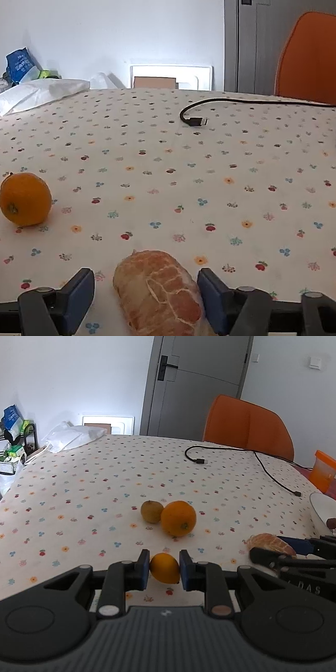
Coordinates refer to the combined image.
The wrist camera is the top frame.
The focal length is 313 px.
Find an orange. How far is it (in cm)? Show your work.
Location: (24, 199)
Edge pixels: (25, 172), (25, 227)
Span in the image = 227 − 172 = 55 px
True span ≈ 3.9 cm
Depth = focal length × true span ÷ span in the image = 313 × 3.9 ÷ 55 = 22.2 cm
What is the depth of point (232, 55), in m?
1.473
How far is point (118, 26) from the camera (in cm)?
156.0
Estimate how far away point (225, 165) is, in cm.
27.7
